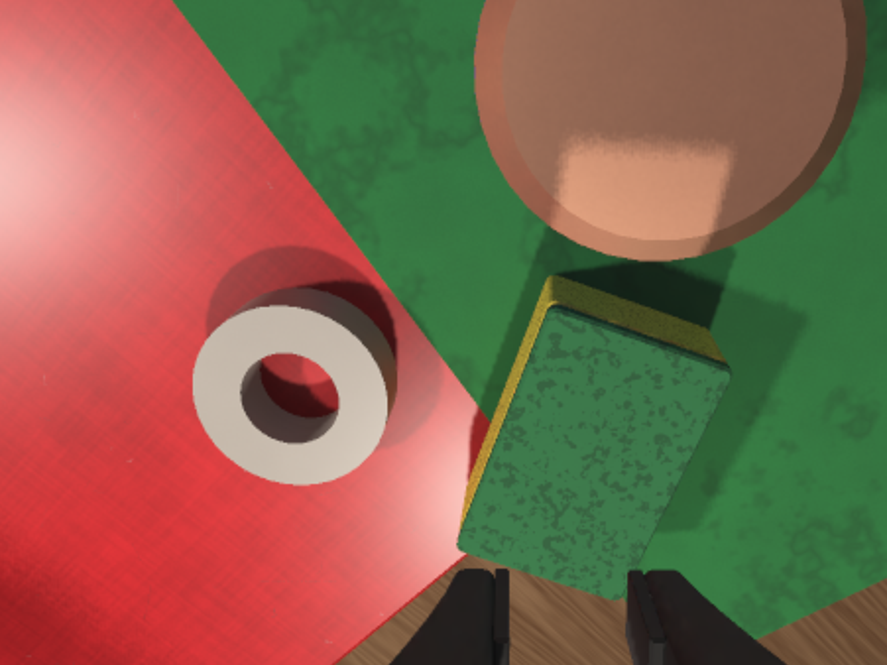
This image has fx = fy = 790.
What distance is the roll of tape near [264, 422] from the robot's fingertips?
6.6 inches

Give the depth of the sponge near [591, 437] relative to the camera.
9.2 inches

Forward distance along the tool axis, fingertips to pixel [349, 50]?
5.3 inches

